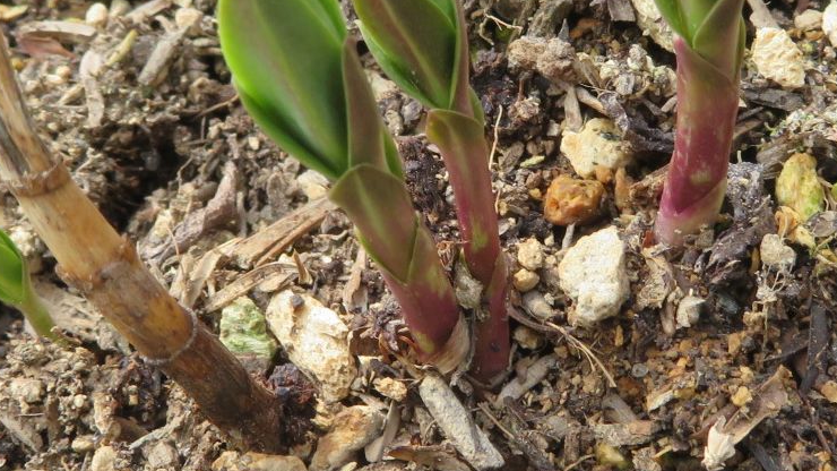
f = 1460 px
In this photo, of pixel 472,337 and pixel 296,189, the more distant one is pixel 296,189.
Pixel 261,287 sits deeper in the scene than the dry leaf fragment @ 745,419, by 1.0 in.
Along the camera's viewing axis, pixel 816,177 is 7.3 in out.
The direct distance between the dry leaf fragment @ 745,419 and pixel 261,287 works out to 2.6 in.
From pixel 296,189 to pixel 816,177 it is 2.9 in.
